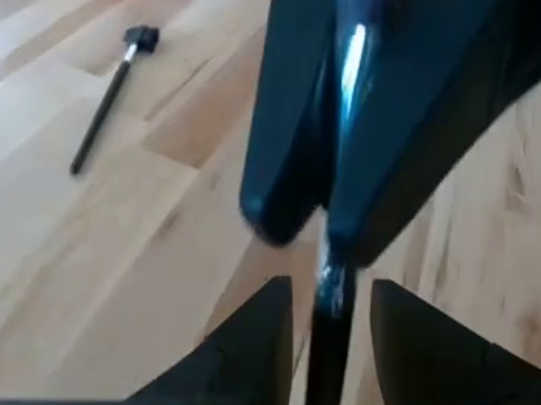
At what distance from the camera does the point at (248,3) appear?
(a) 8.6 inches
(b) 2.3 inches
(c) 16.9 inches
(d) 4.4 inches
c
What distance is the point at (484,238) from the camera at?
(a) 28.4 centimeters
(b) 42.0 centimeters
a
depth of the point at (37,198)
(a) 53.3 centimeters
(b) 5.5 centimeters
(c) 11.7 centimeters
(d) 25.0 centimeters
d
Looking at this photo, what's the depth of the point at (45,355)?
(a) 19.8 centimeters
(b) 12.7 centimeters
a
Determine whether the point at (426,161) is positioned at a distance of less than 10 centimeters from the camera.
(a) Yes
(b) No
a
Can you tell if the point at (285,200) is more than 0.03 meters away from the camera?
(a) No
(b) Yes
b
